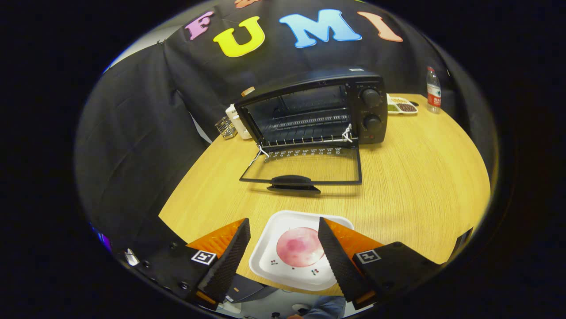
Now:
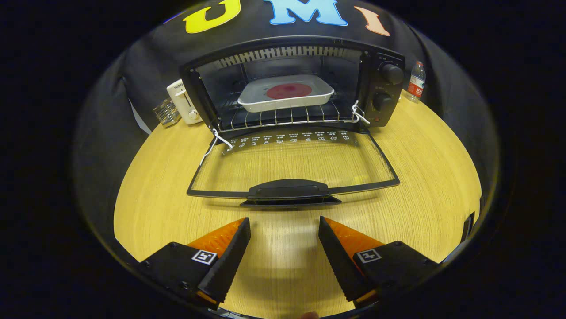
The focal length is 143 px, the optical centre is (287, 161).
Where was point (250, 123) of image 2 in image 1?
[280, 142]
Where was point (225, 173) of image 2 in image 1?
[264, 172]
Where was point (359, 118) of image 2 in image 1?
[345, 138]
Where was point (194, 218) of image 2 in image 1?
[240, 196]
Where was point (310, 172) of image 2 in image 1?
[313, 174]
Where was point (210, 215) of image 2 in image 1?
[249, 197]
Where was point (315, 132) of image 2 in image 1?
[326, 148]
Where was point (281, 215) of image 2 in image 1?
[289, 197]
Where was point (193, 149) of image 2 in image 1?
[246, 157]
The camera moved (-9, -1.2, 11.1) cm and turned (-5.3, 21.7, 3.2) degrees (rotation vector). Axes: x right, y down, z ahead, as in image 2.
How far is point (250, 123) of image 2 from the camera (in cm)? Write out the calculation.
Same point in image 1: (280, 142)
Lens distortion: too large to triangulate
Estimated depth: about 21.0 cm
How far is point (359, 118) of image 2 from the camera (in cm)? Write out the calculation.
Same point in image 1: (345, 138)
Lens distortion: too large to triangulate
Estimated depth: about 18.3 cm
